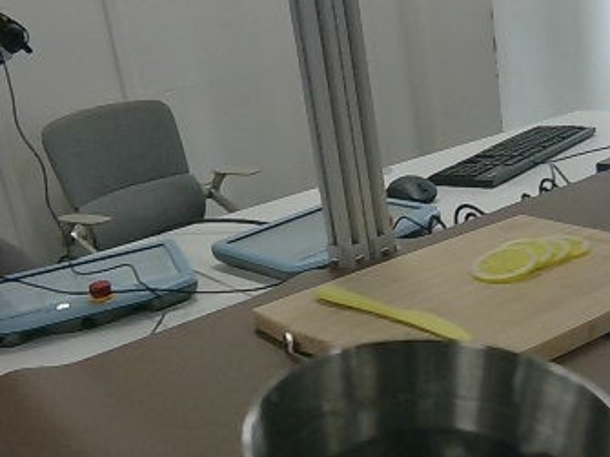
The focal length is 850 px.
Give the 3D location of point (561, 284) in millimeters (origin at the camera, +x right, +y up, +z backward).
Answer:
(209, -46, -680)

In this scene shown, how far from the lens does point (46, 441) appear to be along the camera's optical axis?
597mm

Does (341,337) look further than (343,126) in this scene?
No

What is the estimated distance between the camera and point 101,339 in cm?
104.1

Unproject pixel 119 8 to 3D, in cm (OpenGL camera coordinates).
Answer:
(-57.2, 68.1, -266.4)

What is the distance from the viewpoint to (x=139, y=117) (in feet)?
8.355

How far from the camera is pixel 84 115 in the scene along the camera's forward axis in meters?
2.439

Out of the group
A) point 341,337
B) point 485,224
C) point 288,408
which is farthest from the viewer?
point 485,224

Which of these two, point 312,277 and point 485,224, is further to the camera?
point 485,224

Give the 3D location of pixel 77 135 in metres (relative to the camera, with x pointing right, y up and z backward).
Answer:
(-0.636, 0.260, -2.417)

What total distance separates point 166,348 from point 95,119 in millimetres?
1840

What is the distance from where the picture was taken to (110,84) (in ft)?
8.783

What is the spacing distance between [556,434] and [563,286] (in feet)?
1.867

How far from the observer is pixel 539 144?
1663 mm

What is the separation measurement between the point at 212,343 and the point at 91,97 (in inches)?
81.82

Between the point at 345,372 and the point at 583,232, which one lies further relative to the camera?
the point at 583,232

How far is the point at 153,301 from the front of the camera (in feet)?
3.621

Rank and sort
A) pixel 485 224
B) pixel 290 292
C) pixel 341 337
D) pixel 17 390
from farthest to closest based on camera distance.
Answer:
pixel 485 224 → pixel 290 292 → pixel 17 390 → pixel 341 337

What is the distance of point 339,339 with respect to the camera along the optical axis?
25.15 inches

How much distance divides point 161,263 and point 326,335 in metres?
0.608

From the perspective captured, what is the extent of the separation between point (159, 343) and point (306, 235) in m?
0.535

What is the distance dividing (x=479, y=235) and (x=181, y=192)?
182.0 centimetres

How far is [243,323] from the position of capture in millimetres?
750
